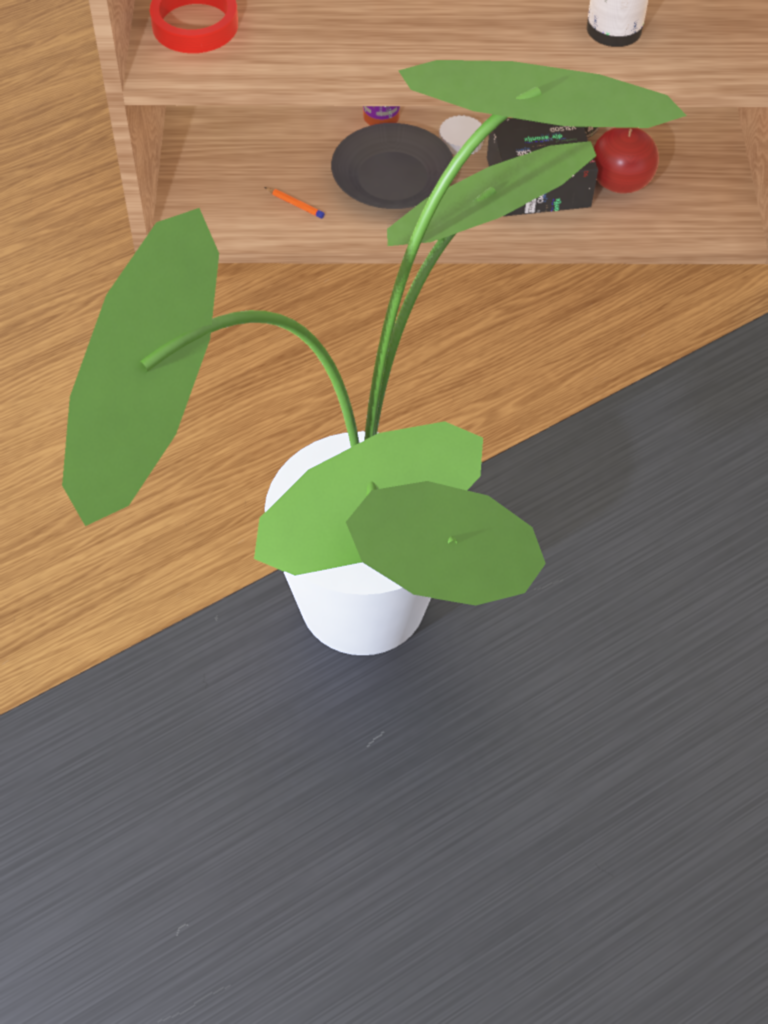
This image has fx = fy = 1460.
camera distance difference the spot at (757, 158) vs the spot at (236, 503) (centimeters) = 24
the spot at (236, 503) ↔ the spot at (348, 568) distance (centimeters) = 99
the spot at (532, 67) → the spot at (400, 539) length (centimeters) = 17
sensor-to-spot at (580, 527) distance (centimeters) = 70
the spot at (400, 539) z distance from camera (centimeters) = 50
depth reading for the spot at (484, 478) (centimeters) = 72
